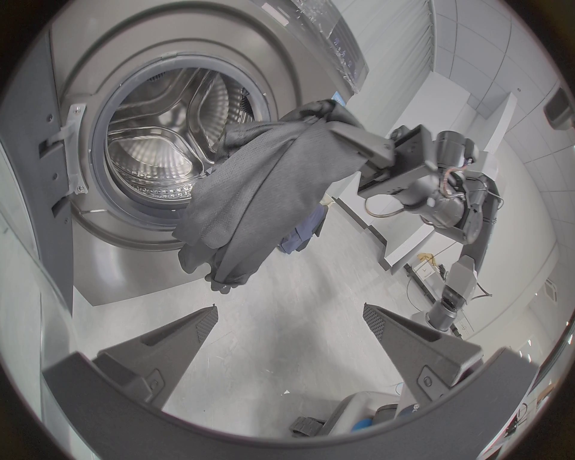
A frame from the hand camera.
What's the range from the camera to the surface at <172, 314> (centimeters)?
40 centimeters
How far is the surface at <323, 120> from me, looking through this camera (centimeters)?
13 centimeters
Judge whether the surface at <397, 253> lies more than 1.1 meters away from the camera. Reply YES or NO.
YES
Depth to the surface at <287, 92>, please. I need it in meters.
0.23 meters
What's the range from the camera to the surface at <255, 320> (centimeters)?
55 centimeters
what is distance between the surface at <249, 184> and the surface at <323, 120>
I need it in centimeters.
9 centimeters
